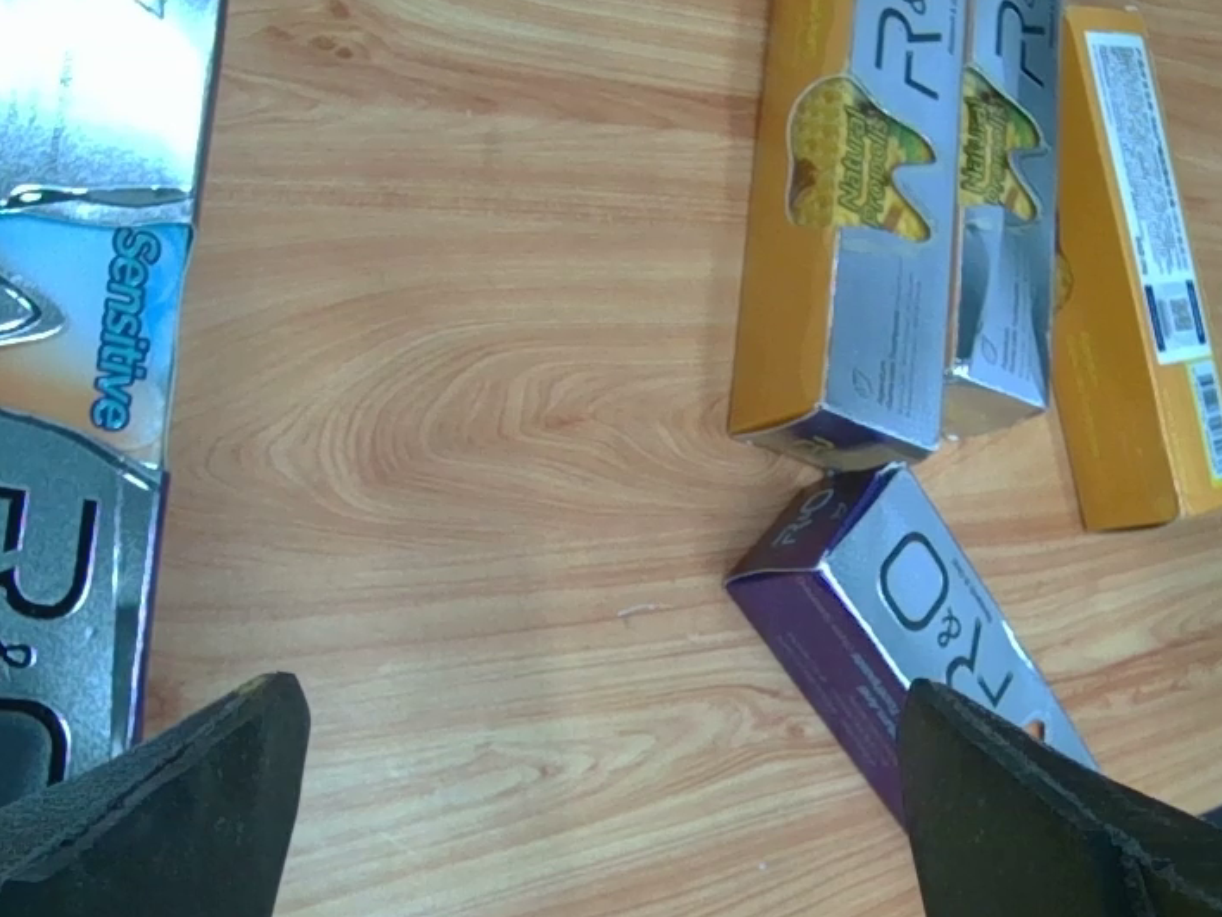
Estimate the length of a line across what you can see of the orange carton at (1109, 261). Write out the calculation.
Actual size ≈ 16.6 cm
Endpoints: (1065, 61), (1167, 522)
Size in the image = √((1167 - 1065)² + (522 - 61)²) = 472 px
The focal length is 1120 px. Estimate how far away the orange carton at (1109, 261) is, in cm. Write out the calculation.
Depth = focal length · actual size / size in the image = 1120 · 16.6 / 472 = 39.4 cm
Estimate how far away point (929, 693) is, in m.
0.141
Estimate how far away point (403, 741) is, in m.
0.271
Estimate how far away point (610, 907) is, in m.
0.297
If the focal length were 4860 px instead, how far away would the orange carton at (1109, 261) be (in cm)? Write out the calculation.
Depth = focal length · actual size / size in the image = 4860 · 16.6 / 472 = 170.9 cm
